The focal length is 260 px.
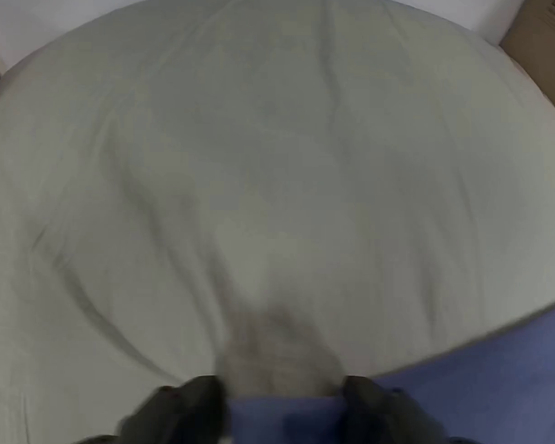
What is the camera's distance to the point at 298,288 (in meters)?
0.121

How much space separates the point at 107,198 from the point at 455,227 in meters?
0.225

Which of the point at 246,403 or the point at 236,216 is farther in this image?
the point at 236,216

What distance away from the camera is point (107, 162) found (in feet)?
0.517

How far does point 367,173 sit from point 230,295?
0.366 ft

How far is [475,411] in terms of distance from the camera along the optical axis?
88 millimetres

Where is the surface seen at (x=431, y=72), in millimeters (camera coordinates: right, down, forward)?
(186, -197, 257)

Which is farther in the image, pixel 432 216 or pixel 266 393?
pixel 432 216

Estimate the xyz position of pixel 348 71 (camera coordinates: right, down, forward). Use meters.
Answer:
(0.068, -0.151, 0.225)

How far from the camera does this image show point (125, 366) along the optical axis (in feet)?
0.320

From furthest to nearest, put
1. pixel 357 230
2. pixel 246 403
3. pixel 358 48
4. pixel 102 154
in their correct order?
pixel 358 48
pixel 102 154
pixel 357 230
pixel 246 403

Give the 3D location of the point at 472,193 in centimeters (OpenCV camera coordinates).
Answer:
(14.8, -2.8, 16.2)

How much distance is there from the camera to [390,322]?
0.375 ft

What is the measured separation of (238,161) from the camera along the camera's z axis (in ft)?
0.517

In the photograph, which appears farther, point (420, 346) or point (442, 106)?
point (442, 106)

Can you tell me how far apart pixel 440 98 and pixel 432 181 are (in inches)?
5.51

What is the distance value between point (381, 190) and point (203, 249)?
0.362 ft

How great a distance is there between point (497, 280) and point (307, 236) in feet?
0.438

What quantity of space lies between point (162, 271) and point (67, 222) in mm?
85

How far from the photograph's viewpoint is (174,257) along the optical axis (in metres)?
0.126

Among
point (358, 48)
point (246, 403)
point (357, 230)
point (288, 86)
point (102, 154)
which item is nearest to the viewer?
point (246, 403)

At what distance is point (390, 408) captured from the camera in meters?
0.062

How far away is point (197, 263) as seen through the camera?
0.125m
